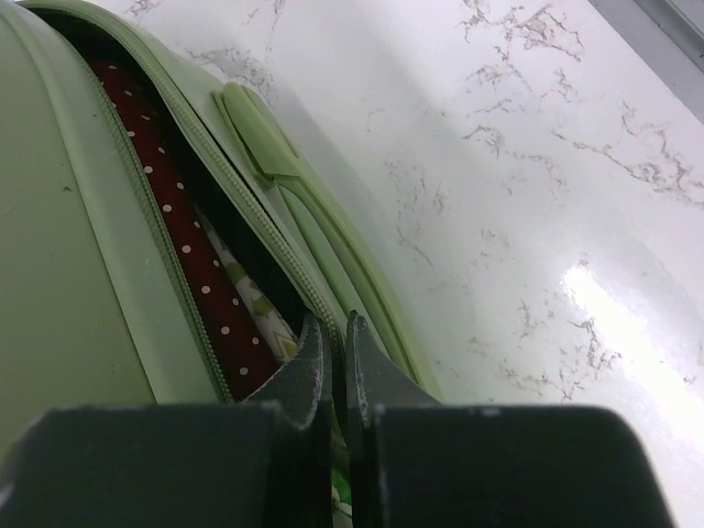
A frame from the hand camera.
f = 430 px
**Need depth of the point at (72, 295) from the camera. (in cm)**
The depth is 12.6 cm.

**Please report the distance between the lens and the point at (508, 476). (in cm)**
That's 3.1 cm.

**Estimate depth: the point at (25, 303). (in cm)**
Close to 12.4 cm.

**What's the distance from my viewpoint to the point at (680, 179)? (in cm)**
18.8 cm, roughly.

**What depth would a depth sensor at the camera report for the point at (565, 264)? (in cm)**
The depth is 20.9 cm.

